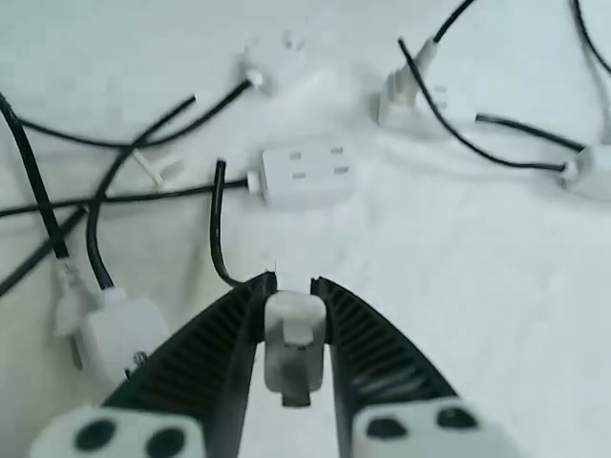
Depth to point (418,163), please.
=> 257 mm
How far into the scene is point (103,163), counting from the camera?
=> 229 mm
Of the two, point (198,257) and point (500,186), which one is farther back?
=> point (500,186)
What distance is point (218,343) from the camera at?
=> 101 mm
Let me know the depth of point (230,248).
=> 220 mm
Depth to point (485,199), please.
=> 253 mm
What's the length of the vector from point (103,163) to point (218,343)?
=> 168 mm
